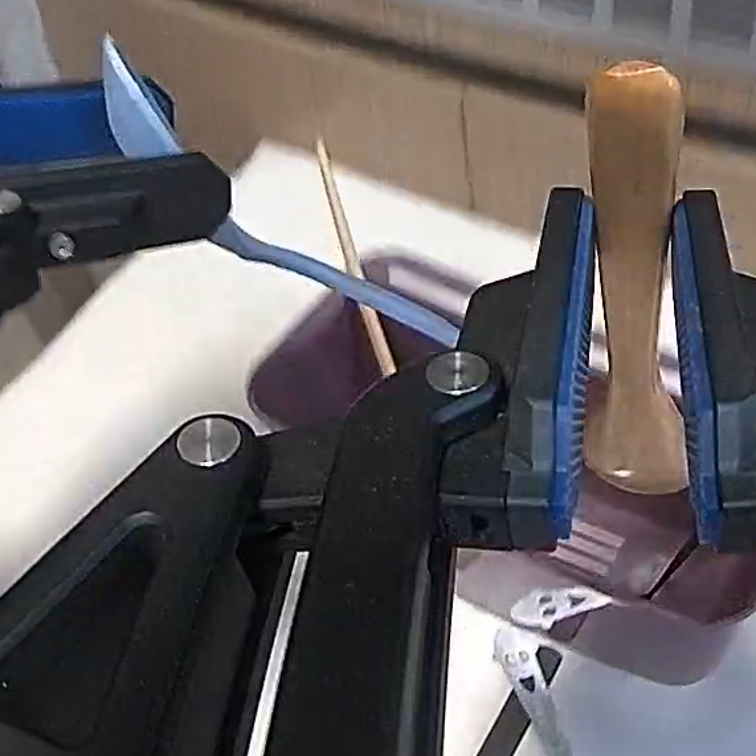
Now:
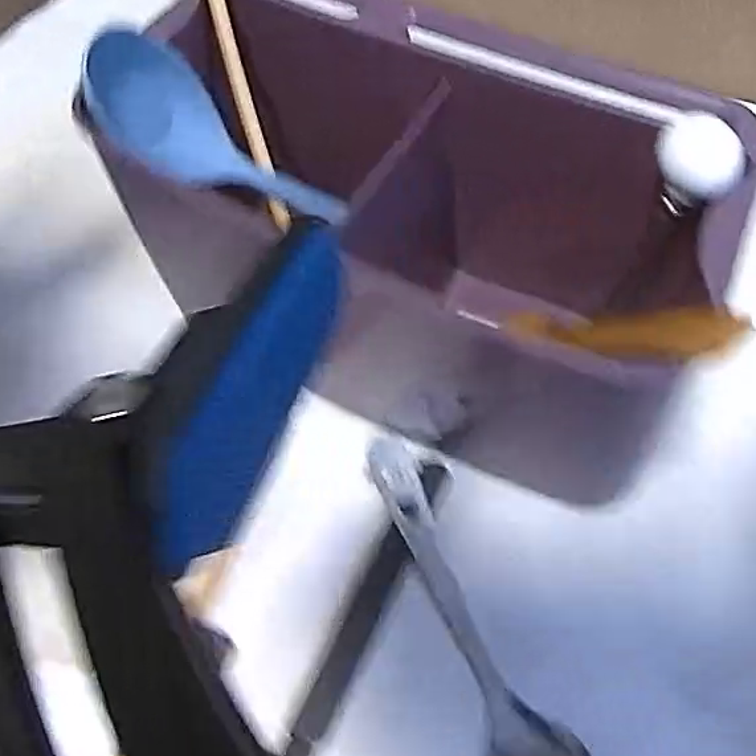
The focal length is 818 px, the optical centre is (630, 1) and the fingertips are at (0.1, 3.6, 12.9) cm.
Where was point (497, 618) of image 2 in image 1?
out of view
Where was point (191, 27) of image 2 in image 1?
[337, 329]
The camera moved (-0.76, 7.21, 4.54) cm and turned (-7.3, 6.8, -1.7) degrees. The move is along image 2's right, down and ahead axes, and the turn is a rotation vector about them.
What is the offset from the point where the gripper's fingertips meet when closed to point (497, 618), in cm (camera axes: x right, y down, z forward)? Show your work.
Same point in image 1: out of view, so can't triangulate
Estimated depth ≈ 18.6 cm
Right of the camera ≈ -3.9 cm
Down from the camera ≈ 18.0 cm
From the fingertips = (right, down, depth) - fingertips = (-3.9, 18.0, 18.6) - (0.1, 3.6, 12.9) = (-4.0, 14.4, 5.7) cm
Between the fingers? no
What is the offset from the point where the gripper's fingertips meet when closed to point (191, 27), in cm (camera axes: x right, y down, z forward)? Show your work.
Same point in image 1: (337, 329)
Lens distortion: too large to triangulate
Estimated depth ≈ 23.4 cm
Right of the camera ≈ -14.0 cm
Down from the camera ≈ 0.8 cm
From the fingertips = (right, down, depth) - fingertips = (-14.0, 0.8, 23.4) - (0.1, 3.6, 12.9) = (-14.1, -2.8, 10.5) cm
Between the fingers? no
